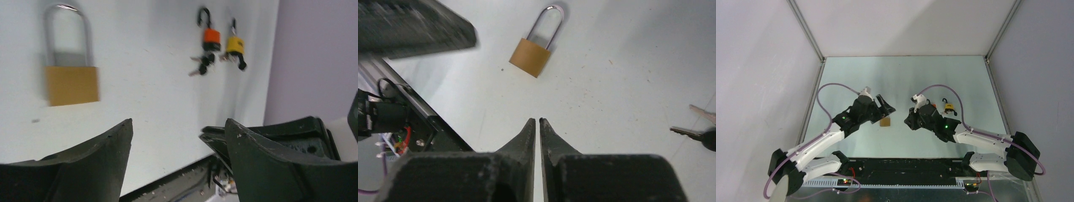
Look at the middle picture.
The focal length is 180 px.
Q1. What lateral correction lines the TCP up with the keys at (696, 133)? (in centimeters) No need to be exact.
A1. Should be 18cm right.

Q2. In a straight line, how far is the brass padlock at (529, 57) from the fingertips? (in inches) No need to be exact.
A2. 6in in a straight line.

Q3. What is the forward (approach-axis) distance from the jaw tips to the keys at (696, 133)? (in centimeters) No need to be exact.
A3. Roughly 2cm ahead of the tips.

